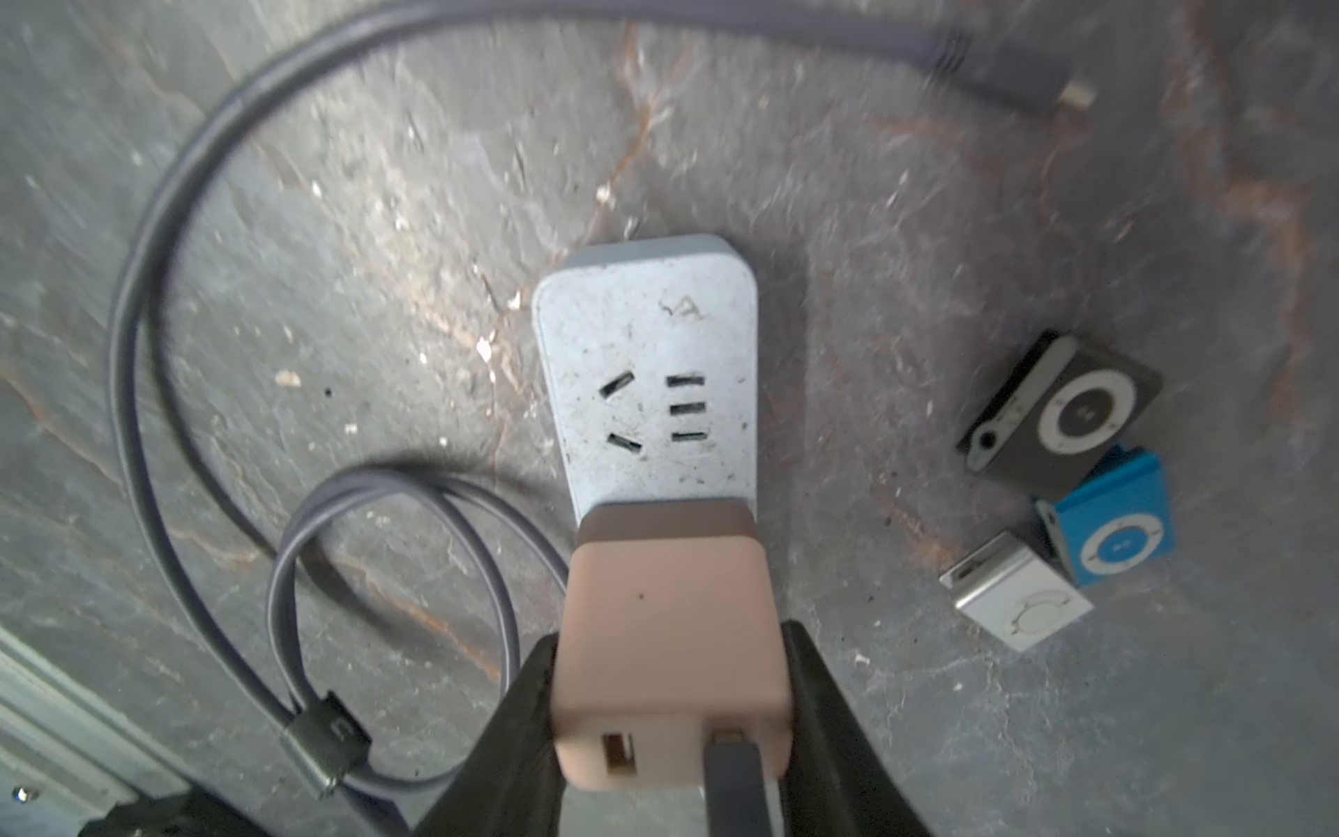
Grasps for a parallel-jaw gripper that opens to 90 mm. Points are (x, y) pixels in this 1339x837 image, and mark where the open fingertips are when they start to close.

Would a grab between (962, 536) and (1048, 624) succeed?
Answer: Yes

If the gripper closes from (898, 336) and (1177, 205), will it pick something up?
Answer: No

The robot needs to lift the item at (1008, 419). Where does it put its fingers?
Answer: [[960, 531], [1182, 442]]

